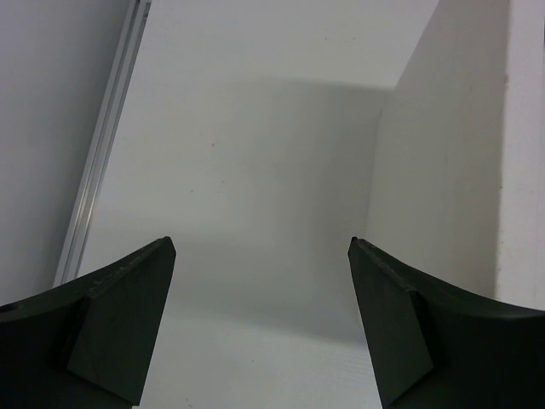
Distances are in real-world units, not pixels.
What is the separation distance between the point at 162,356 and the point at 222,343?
7.4 cm

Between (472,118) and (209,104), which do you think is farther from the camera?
(209,104)

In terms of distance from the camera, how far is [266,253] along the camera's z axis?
39.7 centimetres

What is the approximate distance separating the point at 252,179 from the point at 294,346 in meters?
0.201

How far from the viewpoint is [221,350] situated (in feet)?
1.260

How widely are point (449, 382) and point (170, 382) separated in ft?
1.285

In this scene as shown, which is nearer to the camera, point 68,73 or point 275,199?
point 275,199

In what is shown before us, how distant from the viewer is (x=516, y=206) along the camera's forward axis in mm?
114

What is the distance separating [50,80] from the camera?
44.7 centimetres

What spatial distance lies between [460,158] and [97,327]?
153mm

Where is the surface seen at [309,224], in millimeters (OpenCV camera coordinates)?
(40, 24, 397)

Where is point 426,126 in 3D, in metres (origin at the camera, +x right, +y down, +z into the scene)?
(0.093, -0.048, 0.204)

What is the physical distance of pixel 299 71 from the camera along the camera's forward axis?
42.9 cm

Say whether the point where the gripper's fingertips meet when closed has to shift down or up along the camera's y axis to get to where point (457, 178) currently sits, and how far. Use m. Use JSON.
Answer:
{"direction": "up", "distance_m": 0.030}

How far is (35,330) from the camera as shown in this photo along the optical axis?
0.212 feet

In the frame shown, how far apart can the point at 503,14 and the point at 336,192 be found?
0.277m

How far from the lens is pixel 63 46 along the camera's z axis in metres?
0.458

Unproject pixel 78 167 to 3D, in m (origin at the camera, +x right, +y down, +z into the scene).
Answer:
(-0.298, -0.056, 0.502)

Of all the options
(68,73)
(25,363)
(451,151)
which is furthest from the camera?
(68,73)

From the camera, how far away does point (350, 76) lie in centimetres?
42.2

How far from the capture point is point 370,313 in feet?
0.392

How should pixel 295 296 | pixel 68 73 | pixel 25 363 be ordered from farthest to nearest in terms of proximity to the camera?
pixel 68 73
pixel 295 296
pixel 25 363

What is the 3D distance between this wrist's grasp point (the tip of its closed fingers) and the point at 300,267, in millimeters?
250

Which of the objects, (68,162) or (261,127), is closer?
(261,127)

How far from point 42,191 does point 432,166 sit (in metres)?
0.493

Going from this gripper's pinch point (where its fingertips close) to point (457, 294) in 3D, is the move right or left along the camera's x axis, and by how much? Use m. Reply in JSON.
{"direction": "right", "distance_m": 0.052}

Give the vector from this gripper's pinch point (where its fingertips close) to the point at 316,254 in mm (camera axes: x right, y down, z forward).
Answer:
(54, 40, 242)
